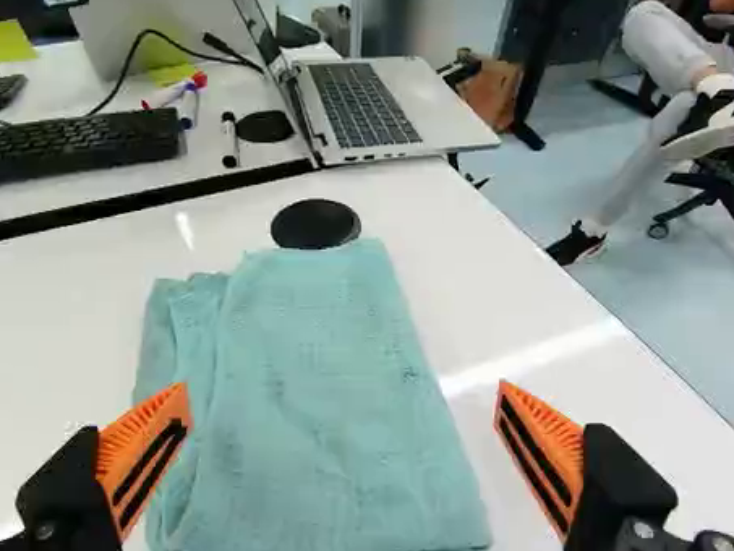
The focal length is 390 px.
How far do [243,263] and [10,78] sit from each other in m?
0.611

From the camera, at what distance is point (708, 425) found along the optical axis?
0.870ft

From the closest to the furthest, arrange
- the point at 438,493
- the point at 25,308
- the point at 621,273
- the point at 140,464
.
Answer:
1. the point at 140,464
2. the point at 438,493
3. the point at 25,308
4. the point at 621,273

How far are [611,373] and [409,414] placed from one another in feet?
0.521

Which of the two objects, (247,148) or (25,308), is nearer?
(25,308)

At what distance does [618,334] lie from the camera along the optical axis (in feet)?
1.036

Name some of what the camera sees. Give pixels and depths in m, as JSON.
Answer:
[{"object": "black disc", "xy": [315, 224], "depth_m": 0.395}, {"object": "open laptop", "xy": [375, 107], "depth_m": 0.550}, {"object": "folded green towel", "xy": [326, 404], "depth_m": 0.245}]

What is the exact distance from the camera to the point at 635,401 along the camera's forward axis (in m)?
0.274

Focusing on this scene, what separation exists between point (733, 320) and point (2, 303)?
1881 millimetres

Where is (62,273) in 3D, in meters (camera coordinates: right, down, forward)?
(-0.276, -0.003, 0.332)

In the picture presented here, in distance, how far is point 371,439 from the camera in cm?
22.7

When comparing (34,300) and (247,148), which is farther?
(247,148)

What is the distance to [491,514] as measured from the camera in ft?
0.701

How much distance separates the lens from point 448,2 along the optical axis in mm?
2085

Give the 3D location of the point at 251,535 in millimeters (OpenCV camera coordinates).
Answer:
(-58, 131, 182)

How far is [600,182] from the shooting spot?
193.2 cm

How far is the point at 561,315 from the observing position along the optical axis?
327mm

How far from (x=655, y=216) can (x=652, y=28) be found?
68.7cm
